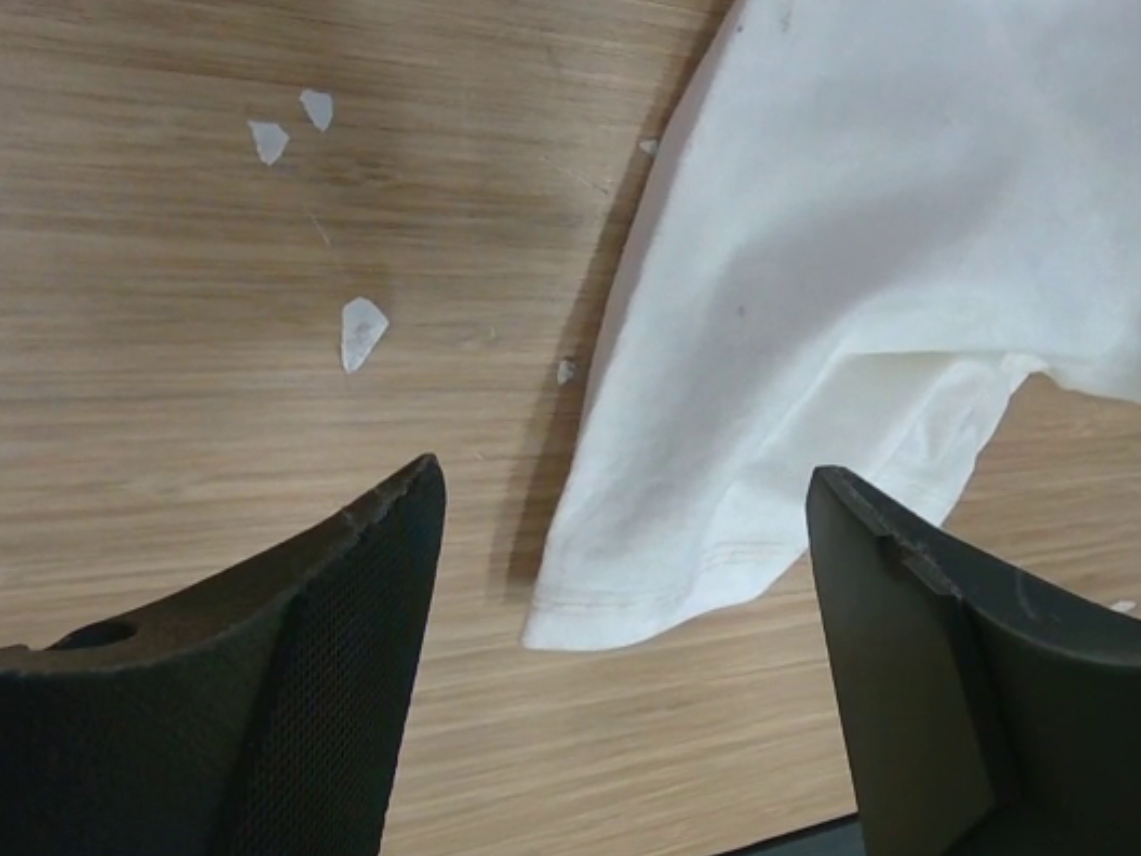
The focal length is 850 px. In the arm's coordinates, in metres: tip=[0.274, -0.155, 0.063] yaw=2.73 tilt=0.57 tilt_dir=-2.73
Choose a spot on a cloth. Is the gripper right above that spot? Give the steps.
Cloth: pixel (1005, 130)
Spot straight below the gripper: (540, 357)
Gap right in the picture ≈ 0.106 m
Gap up in the picture ≈ 0.047 m
Picture right, in the arm's axes = (cos(yaw), sin(yaw)) = (cos(2.73), sin(2.73)) = (-0.916, 0.400)
Picture up, in the arm's axes = (-sin(yaw), cos(yaw)) = (-0.400, -0.916)
Move = gap right · picture right + gap up · picture up = 0.106 · (-0.916, 0.400) + 0.047 · (-0.400, -0.916) = (-0.116, -0.001) m
Goal = tip + move = (0.274, -0.155) + (-0.116, -0.001) = (0.158, -0.156) m
Length of the move = √((-0.116)² + (-0.001)²) = 0.116 m
Lined up (within 0.02 m)? 0.116 ≥ 0.02, so no
